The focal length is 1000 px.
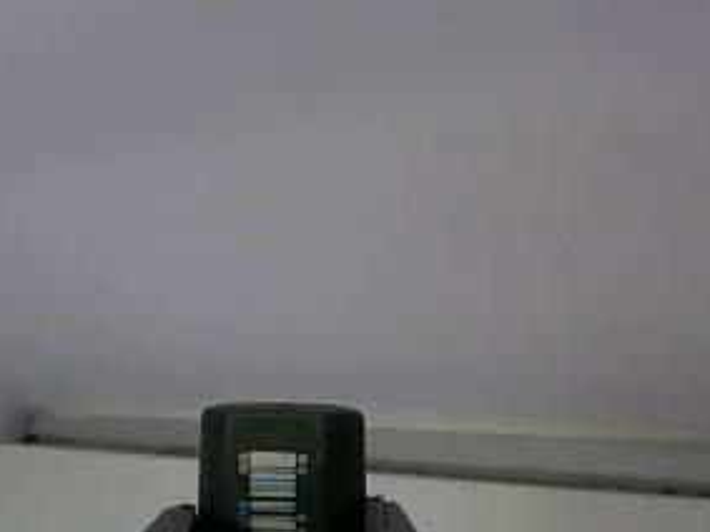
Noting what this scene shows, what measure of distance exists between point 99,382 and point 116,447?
0.05m

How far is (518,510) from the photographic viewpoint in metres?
0.50

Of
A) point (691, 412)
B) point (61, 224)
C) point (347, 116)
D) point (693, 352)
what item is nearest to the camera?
point (347, 116)

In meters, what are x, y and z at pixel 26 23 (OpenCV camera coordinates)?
(-0.140, -0.102, 0.432)

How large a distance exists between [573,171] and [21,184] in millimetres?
309

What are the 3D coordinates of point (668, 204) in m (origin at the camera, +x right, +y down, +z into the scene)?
(0.116, -0.022, 0.378)

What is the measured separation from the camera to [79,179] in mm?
518

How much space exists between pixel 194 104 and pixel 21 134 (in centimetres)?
12.2

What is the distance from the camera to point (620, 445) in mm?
507

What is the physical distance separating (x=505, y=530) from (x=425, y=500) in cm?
5.6

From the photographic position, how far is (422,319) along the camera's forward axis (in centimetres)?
50.5

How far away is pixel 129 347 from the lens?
2.164 feet

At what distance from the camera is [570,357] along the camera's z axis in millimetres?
480

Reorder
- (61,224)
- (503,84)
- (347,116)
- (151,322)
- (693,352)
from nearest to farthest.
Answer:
(503,84), (347,116), (693,352), (61,224), (151,322)

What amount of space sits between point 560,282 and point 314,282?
0.13 m

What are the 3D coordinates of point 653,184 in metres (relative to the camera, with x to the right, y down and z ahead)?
(0.109, -0.029, 0.373)

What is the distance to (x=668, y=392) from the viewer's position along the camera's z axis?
1.540ft

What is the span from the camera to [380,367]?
55.8 cm

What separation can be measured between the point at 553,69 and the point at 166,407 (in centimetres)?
45.6

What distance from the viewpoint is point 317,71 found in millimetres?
390

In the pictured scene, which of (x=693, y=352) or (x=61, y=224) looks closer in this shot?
(x=693, y=352)

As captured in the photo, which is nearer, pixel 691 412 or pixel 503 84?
pixel 503 84
